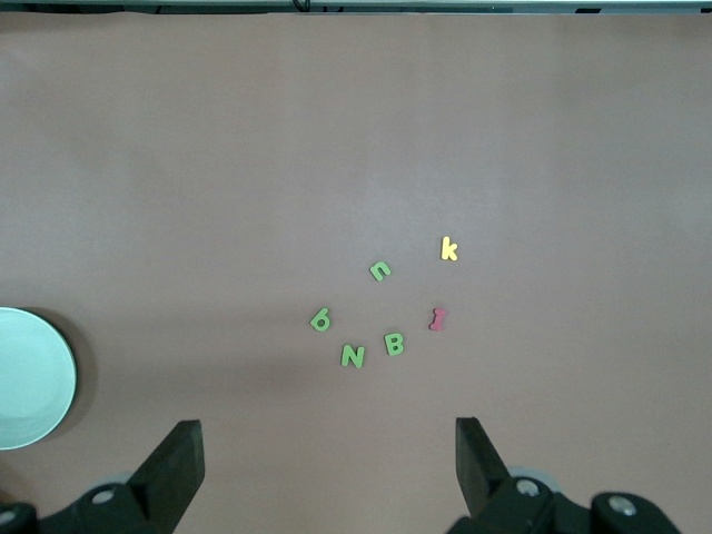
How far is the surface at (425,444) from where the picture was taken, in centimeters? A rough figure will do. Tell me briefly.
The surface at (425,444) appears at a camera distance of 64 centimeters.

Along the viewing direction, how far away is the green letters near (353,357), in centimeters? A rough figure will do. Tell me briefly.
From the viewpoint of this photo, the green letters near (353,357) is 63 centimeters away.

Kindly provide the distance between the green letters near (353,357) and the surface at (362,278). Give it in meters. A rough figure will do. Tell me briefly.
distance from the green letters near (353,357) to the surface at (362,278) is roughly 0.12 meters

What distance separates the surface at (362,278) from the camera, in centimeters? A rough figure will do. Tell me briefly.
The camera is separated from the surface at (362,278) by 63 centimeters.

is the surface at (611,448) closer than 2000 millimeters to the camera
yes

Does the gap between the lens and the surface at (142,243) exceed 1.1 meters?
no

